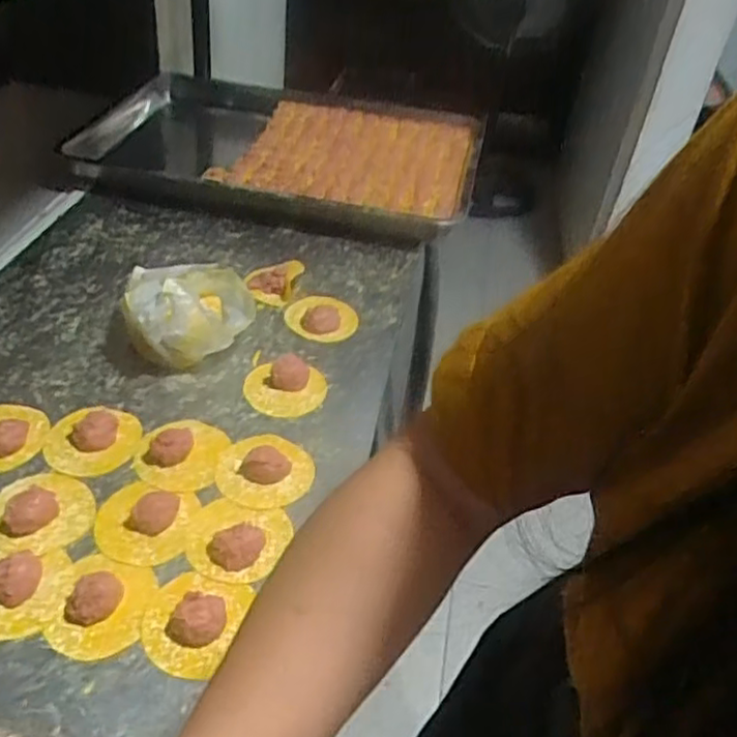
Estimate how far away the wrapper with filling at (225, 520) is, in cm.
57.4
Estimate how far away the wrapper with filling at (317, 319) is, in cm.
81.3
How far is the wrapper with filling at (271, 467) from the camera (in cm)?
63.1
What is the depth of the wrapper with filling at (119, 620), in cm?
52.0
